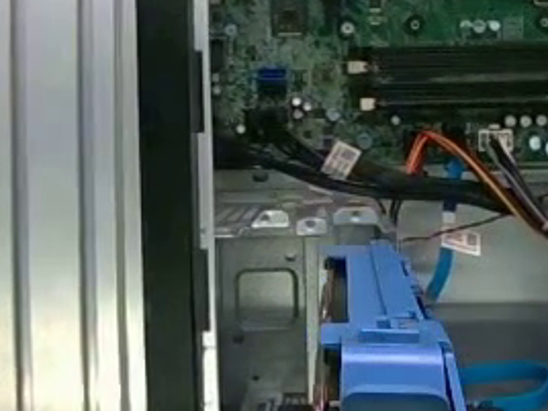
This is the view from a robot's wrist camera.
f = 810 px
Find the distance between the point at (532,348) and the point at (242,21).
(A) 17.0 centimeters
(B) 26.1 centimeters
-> B
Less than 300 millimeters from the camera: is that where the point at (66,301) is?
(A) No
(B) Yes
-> A
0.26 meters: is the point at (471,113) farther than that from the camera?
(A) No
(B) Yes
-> B
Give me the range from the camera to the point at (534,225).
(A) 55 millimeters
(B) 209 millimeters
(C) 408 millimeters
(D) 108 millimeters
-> C
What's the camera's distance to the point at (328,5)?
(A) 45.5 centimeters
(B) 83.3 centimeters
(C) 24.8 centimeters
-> A
